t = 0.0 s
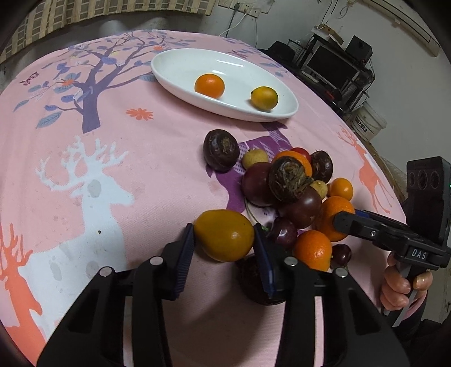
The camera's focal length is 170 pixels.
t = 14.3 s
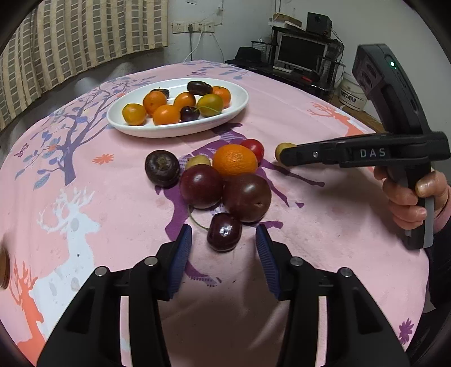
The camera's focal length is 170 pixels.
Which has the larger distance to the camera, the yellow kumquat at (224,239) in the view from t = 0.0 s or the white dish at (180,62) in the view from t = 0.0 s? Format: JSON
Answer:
{"result": "white dish"}
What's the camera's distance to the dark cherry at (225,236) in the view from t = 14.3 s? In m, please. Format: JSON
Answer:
{"result_m": 0.121}
